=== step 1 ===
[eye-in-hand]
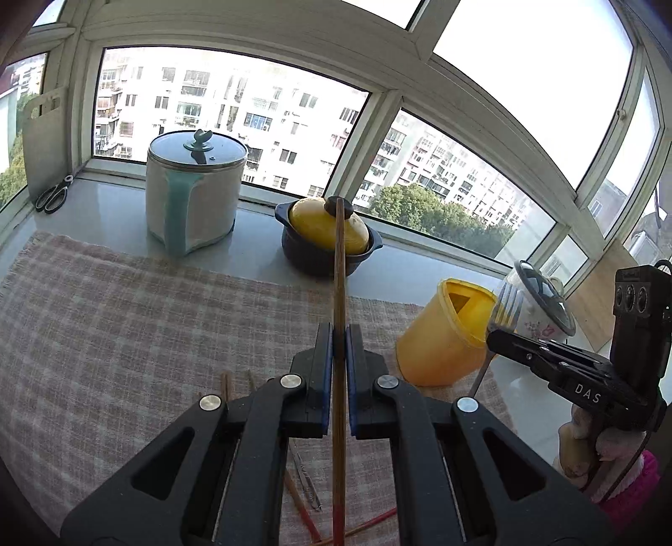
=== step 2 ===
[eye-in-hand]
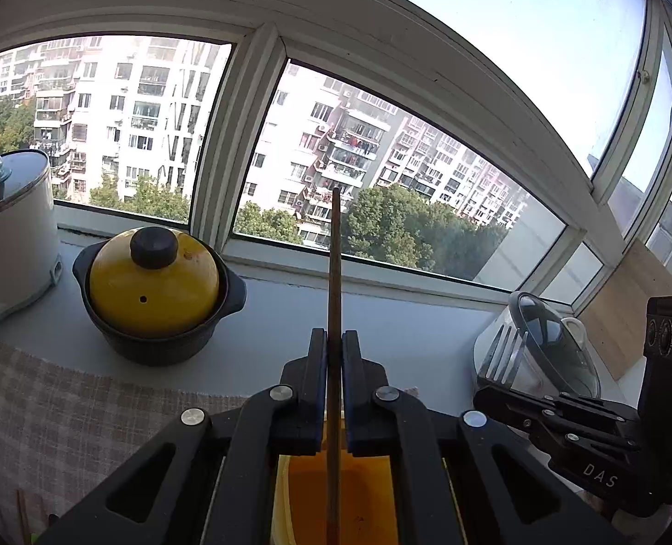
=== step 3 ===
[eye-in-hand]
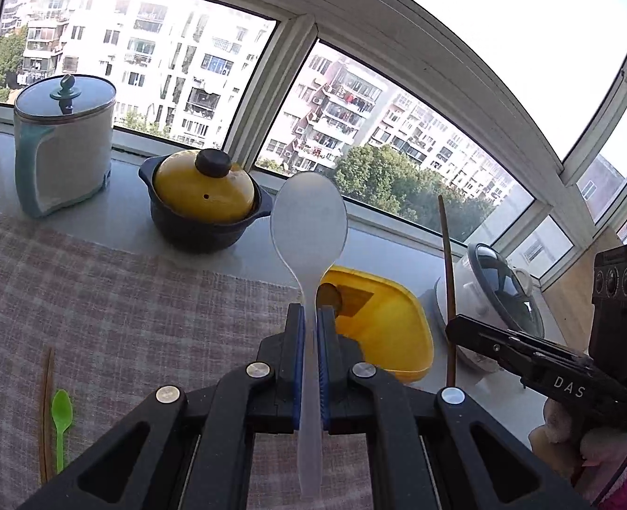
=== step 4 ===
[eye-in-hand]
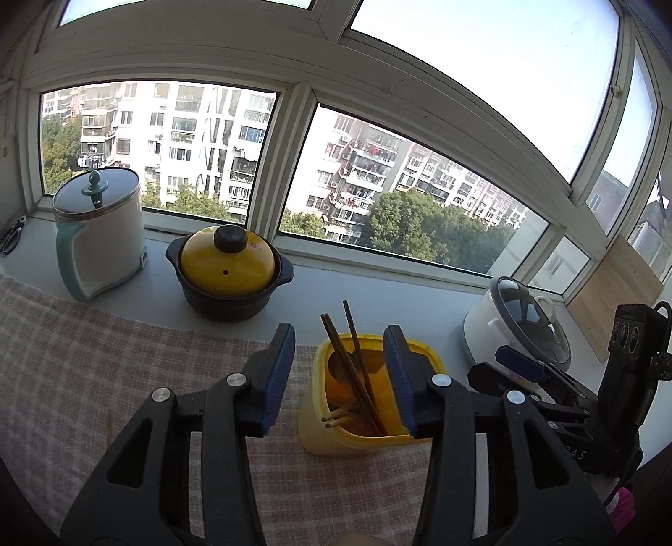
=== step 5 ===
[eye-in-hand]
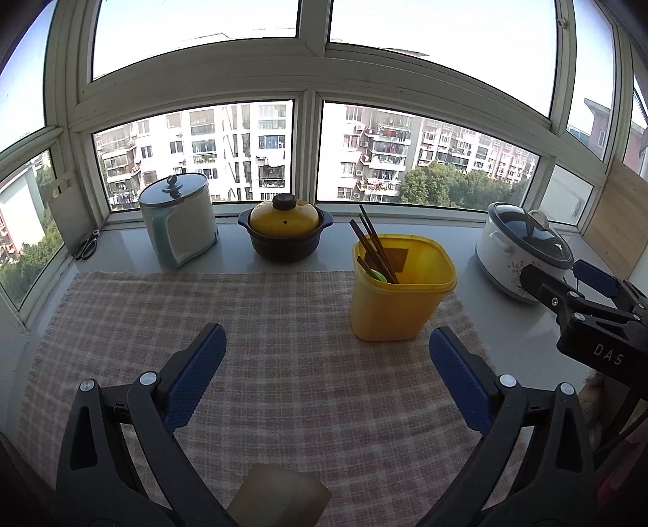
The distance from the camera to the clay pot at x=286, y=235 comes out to 0.47 m.
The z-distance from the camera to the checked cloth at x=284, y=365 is 0.34 m.
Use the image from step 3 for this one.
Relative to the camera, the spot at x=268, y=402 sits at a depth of 0.07 m.
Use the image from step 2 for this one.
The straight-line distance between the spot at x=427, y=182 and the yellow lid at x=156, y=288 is 0.43 m.
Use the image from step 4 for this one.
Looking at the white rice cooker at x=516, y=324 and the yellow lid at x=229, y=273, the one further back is the white rice cooker.
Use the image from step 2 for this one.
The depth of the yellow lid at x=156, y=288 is 0.22 m.
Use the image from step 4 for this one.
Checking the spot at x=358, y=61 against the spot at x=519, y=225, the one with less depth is the spot at x=358, y=61.
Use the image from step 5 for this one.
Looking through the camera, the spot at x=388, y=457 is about 0.23 m away.
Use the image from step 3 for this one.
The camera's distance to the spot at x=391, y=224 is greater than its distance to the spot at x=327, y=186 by 0.57 m.
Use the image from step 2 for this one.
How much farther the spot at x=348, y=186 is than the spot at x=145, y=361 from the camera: 0.19 m.
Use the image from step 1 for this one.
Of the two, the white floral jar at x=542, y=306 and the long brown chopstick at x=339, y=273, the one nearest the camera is the long brown chopstick.
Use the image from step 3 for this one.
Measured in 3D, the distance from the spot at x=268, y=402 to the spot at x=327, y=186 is 0.10 m.
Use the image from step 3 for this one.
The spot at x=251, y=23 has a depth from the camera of 0.34 m.
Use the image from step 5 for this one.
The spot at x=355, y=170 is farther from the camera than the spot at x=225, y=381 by 0.34 m.
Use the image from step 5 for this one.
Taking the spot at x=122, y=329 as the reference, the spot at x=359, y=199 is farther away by 0.38 m.
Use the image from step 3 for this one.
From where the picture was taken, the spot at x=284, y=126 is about 0.50 m away.
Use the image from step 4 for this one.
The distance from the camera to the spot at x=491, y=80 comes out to 0.38 m.
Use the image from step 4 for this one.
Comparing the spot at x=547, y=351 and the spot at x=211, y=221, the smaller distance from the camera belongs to the spot at x=547, y=351.
